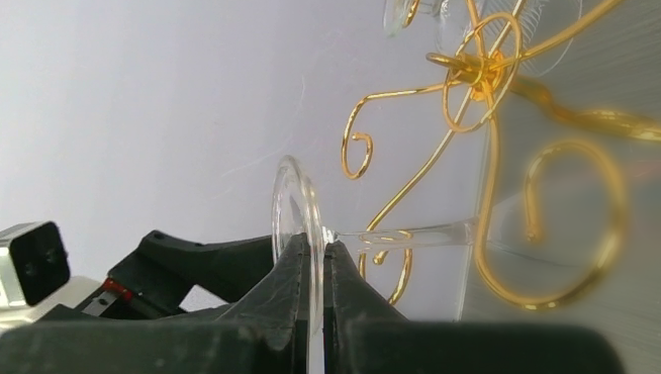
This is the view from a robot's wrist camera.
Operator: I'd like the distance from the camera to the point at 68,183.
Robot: Approximately 58.3 cm
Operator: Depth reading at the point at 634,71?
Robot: Approximately 48.2 cm
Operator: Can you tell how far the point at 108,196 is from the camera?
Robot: Approximately 59.9 cm
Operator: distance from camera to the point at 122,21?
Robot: Approximately 60.9 cm
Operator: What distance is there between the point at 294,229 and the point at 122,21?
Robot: Approximately 58.6 cm
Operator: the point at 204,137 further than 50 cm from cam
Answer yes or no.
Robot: Yes
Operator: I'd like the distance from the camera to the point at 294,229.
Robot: Approximately 15.3 cm
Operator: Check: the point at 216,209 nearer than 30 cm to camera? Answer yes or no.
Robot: No
